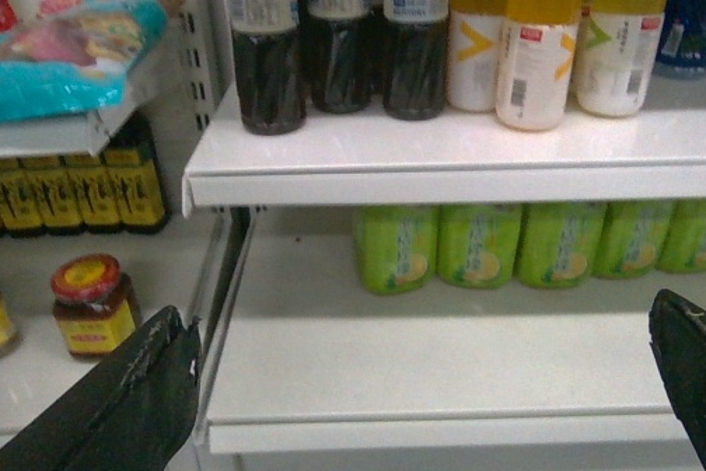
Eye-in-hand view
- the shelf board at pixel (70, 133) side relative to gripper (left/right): Left.
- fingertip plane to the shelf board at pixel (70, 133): 13.4 in.
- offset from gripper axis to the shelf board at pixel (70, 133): 9.5 in to the left and 4.9 in down.
